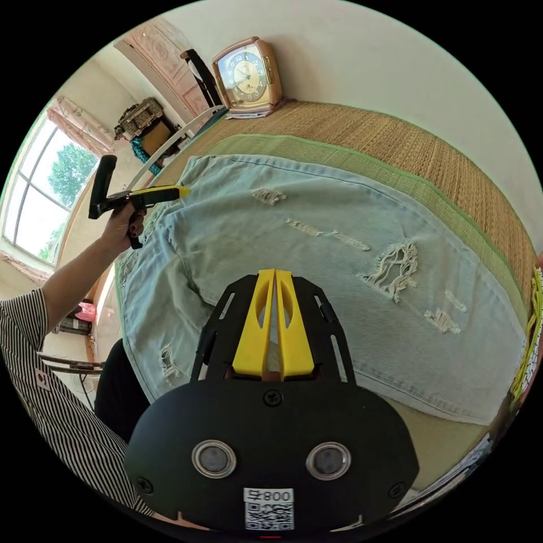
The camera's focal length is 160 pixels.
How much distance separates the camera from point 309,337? Depth: 2.8 inches.
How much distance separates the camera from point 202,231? Depth: 10.6 inches.
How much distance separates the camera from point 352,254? Depth: 7.2 inches.
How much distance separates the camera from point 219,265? Depth: 8.9 inches.
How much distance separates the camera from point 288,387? Depth: 1.9 inches.
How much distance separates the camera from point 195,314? Depth: 9.0 inches.
